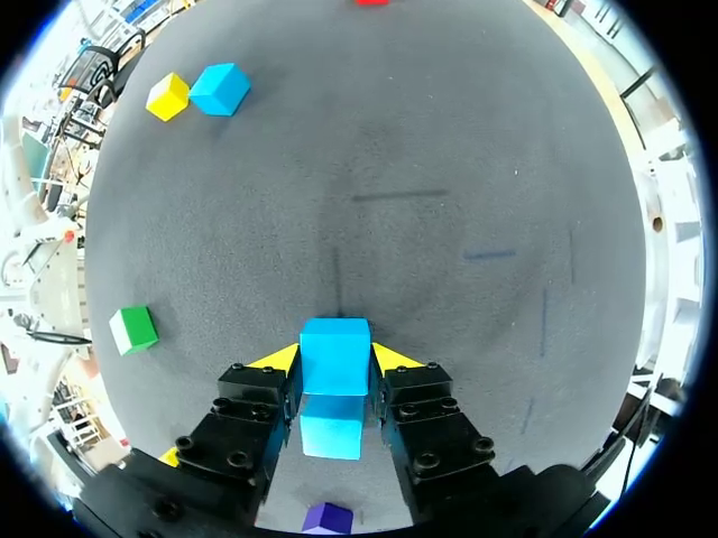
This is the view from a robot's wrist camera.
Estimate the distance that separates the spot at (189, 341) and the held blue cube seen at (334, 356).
roughly 11.5 cm
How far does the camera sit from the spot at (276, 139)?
roughly 12.9 cm
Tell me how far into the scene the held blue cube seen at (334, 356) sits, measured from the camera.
roughly 9.2 cm
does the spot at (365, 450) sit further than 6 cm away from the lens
yes
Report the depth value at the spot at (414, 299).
roughly 11.7 cm
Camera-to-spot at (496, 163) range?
roughly 11.2 cm
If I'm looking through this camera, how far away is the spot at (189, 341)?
roughly 13.4 cm
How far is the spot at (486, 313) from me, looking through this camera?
roughly 11.2 cm
